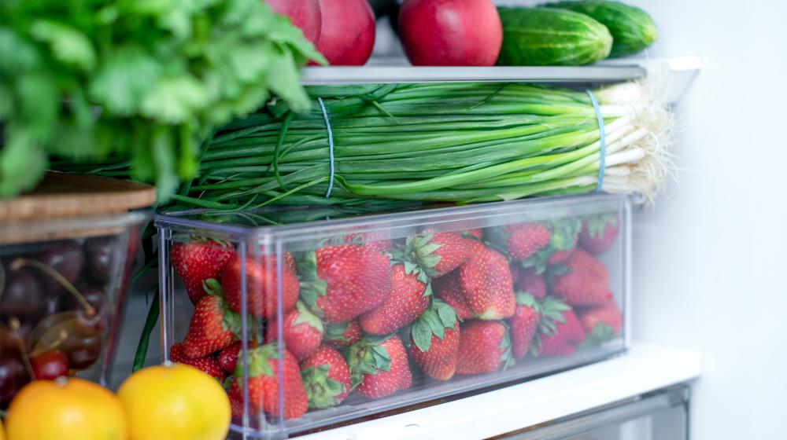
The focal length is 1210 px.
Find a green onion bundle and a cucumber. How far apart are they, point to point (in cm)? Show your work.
Green onion bundle: pixel (435, 145), depth ≈ 67.3 cm
Cucumber: pixel (551, 38), depth ≈ 72.7 cm
Gap in the image plane ≈ 9.8 cm
Depth gap = 72.7 - 67.3 = 5.4 cm
Total distance = √(gap in the image plane² + depth gap²) = √(9.8² + 5.4²) = 11.2 cm
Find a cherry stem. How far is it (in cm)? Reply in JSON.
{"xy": [57, 278], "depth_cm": 54.9}
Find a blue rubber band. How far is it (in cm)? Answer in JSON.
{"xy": [329, 147], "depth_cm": 65.6}
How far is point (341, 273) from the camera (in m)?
0.62
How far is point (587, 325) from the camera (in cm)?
73.8
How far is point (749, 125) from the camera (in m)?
0.73
